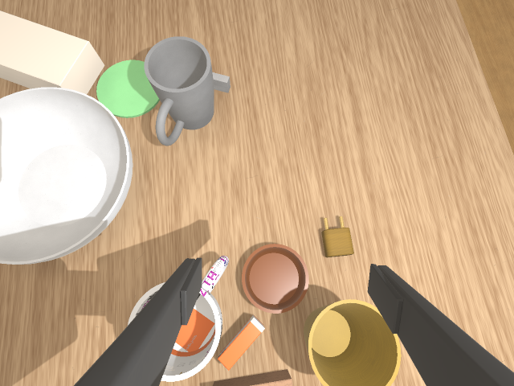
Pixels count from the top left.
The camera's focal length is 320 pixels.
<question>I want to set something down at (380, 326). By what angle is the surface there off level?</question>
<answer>83 deg</answer>
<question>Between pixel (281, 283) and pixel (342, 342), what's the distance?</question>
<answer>9 cm</answer>
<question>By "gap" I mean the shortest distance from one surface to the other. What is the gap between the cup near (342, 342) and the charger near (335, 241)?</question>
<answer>5 cm</answer>
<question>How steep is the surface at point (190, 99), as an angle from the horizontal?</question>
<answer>88 deg</answer>
